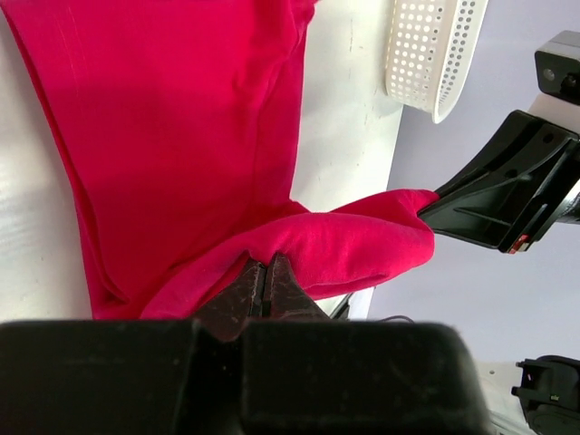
Prompt: How far from the camera would you say the spot at (223, 278) is in cm? Digits only.
Response: 15.5

Prompt: Determine whether the spot at (491, 404) is positioned at a distance of less than 110 cm from the camera. Return a boolean.
Response: true

Prompt: From the camera, how far is the spot at (459, 53) in cm? Digits only.
Response: 62.1

Prompt: What's the as-the-crow-flies distance from the spot at (223, 278) to the spot at (53, 56) in cm? Digits only.
Response: 12.0

Prompt: How far away from the viewer does the spot at (502, 85) sit in cm? Digits only.
Response: 61.9

Prompt: If I'm looking through this camera, how far away is the spot at (53, 56) in cm? Digits only.
Response: 15.1

